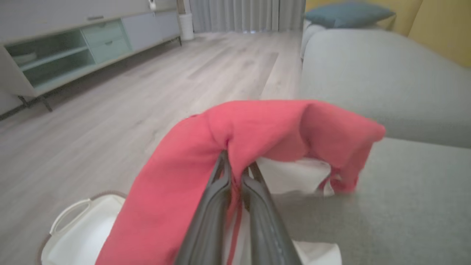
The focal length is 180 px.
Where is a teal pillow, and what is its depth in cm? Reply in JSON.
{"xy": [347, 15], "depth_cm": 118.5}
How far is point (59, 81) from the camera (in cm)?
134.2
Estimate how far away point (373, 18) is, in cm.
119.6
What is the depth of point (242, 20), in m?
3.168
